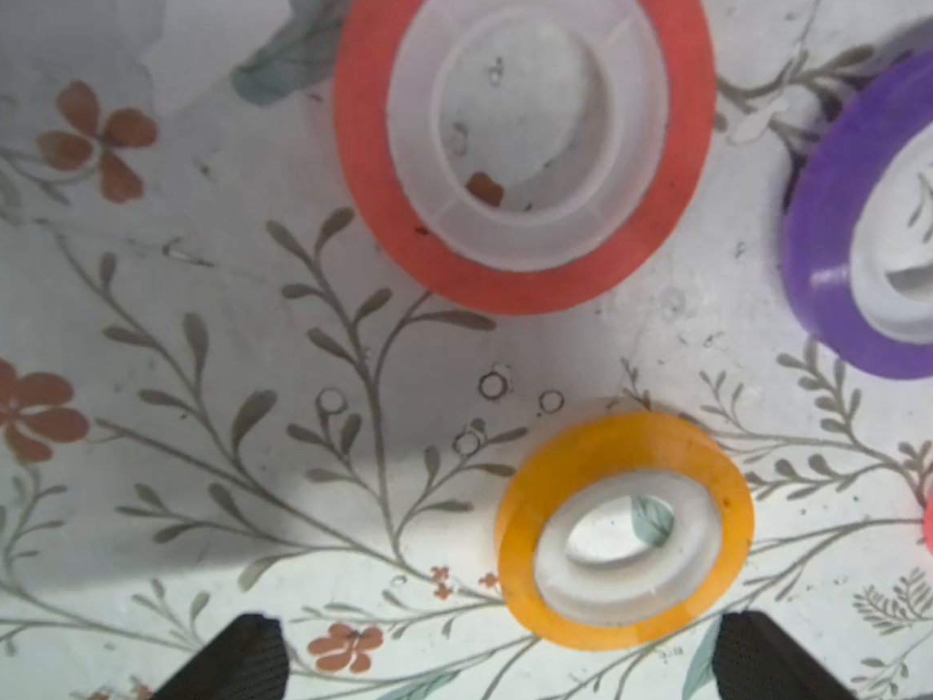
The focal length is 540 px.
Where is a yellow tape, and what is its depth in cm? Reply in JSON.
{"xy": [641, 441], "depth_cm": 10.7}
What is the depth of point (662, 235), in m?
0.089
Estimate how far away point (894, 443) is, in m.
0.119
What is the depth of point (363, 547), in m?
0.112
